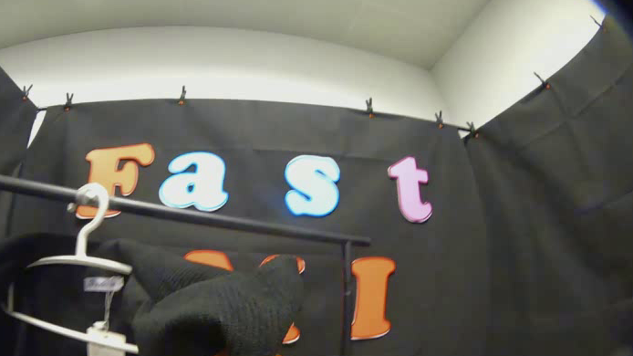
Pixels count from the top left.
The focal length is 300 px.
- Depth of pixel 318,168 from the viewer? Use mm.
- Approximately 1070 millimetres
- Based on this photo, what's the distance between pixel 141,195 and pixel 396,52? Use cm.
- Approximately 268.9 centimetres
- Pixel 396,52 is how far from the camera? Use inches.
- Approximately 102.3 inches
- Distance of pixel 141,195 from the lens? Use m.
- Approximately 0.894 metres
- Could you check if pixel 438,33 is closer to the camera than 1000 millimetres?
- No
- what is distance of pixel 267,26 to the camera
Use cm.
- Approximately 218.7 centimetres
